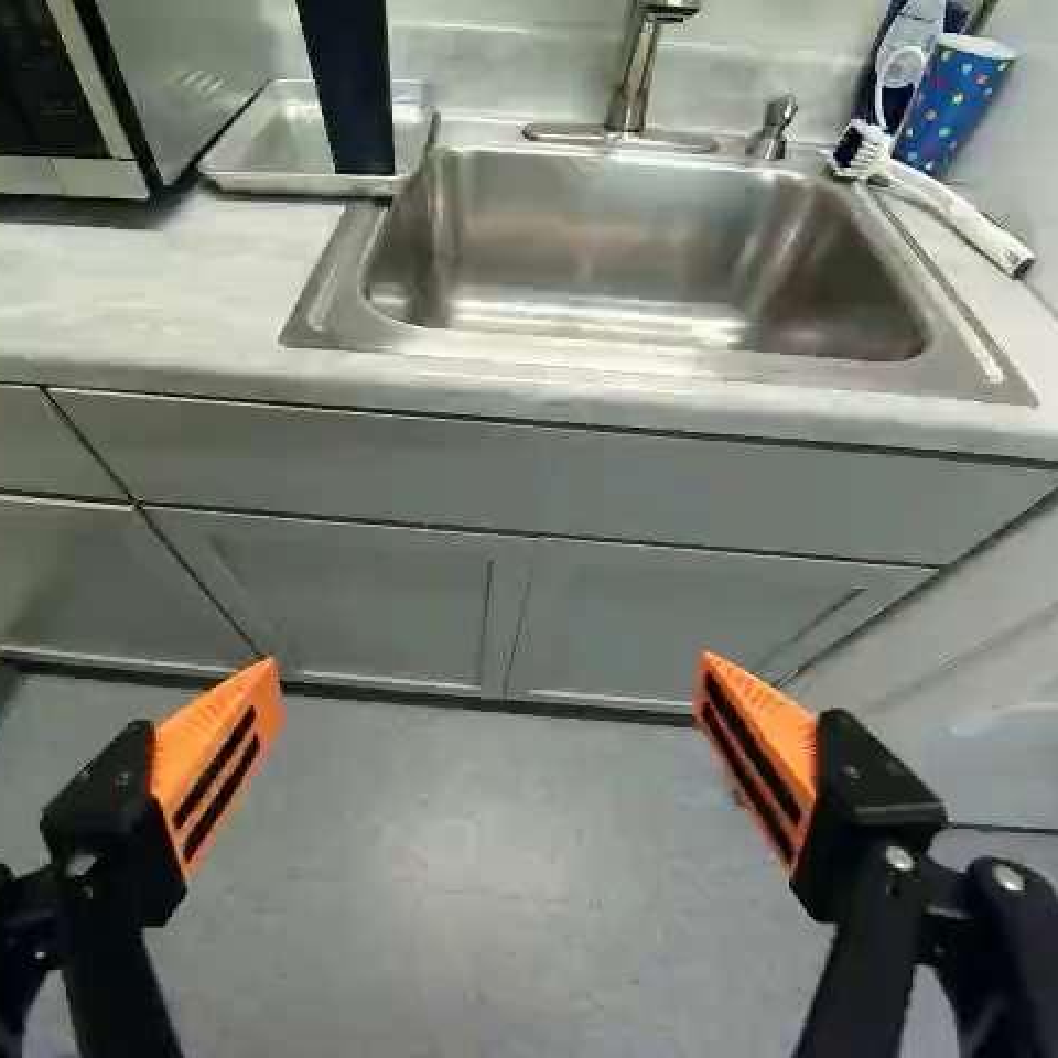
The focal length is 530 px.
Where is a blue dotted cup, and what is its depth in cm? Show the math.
Pixel: (955, 104)
Opposite edges: (920, 87), (981, 117)
Span in pixels = √((981 − 920)² + (117 − 87)²) = 68 px
Actual span ≈ 7.9 cm
Distance from the camera = focal length × actual span ÷ span in pixels = 530 × 7.9 ÷ 68 = 61.6 cm
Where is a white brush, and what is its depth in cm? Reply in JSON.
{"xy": [937, 201], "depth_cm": 59.3}
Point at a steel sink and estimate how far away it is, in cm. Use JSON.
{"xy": [640, 243], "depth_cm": 74.0}
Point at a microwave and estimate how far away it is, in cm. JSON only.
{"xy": [91, 89], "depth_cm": 41.9}
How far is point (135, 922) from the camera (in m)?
0.095
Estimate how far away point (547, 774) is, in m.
1.037
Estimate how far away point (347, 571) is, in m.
0.681
